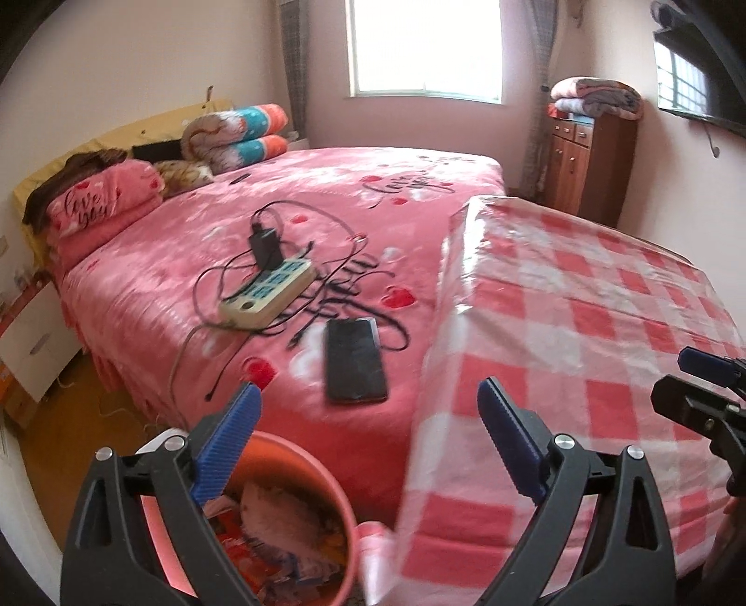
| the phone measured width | 6 cm |
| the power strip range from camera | 38 cm |
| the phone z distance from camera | 31 cm |
